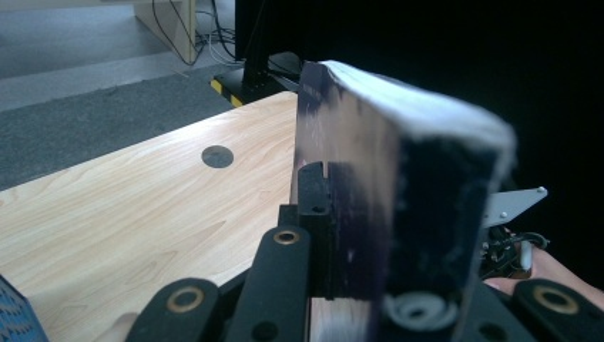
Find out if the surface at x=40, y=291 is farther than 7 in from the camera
Yes.

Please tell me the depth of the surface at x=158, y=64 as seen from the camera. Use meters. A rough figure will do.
Looks like 1.60 m.

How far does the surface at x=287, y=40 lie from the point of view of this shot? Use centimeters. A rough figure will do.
Depth: 161 cm.

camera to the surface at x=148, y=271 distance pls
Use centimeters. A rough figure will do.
I'd say 35 cm.

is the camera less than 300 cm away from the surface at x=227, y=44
Yes.

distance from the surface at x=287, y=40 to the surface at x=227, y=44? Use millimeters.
approx 445 mm

